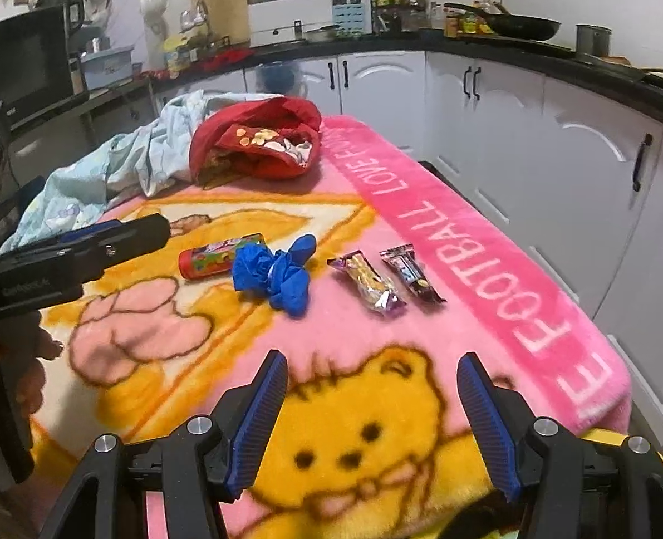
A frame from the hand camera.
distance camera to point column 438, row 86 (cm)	130
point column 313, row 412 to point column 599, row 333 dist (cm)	25
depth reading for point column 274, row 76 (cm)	128
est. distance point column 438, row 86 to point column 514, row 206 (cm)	70
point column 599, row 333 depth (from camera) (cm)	22
